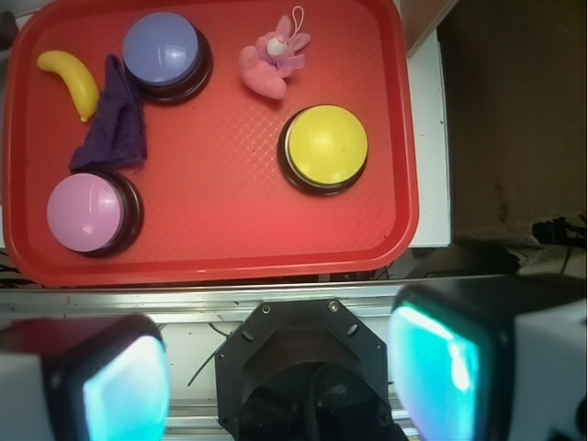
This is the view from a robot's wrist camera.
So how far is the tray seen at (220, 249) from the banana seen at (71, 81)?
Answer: 0.218 m
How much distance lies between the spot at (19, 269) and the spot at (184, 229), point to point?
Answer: 0.171 m
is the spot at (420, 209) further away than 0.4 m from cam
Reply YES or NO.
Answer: NO
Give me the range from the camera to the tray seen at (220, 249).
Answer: 0.296 m
